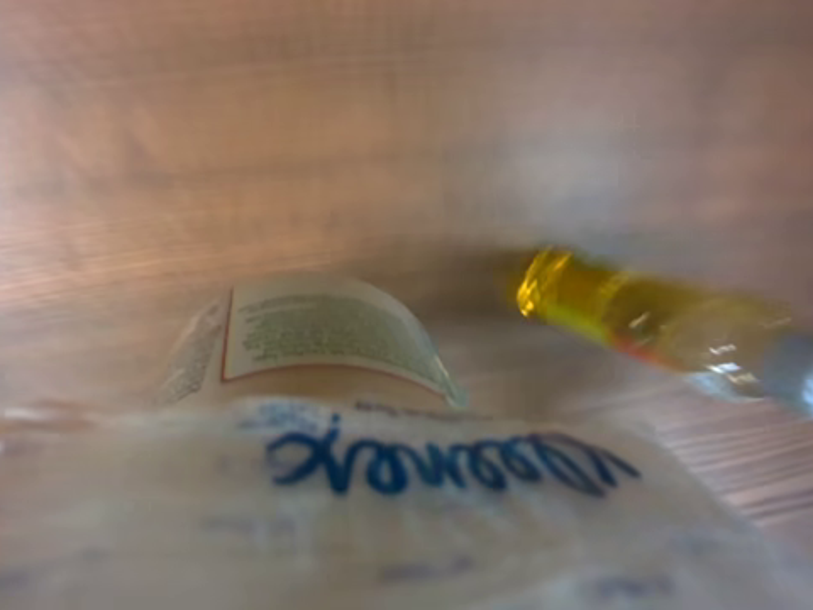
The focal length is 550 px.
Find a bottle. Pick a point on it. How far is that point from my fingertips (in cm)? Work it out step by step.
Where the fingertips would meet: pixel (326, 501), depth ~ 9.5 cm
Bottle: pixel (724, 338), depth ~ 21.5 cm
Forward = object depth - fingertip depth = 21.5 - 9.5 = 12.0 cm
Right of the fingertips ~ 15.5 cm
Down from the fingertips ~ -2.1 cm
Distance = sqrt(forward**2 + right**2 + down**2) = sqrt(12.0**2 + 15.5**2 + (-2.1)**2) = 19.7 cm
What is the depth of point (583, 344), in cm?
35.3
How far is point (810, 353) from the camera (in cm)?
19.0
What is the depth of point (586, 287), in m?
0.28
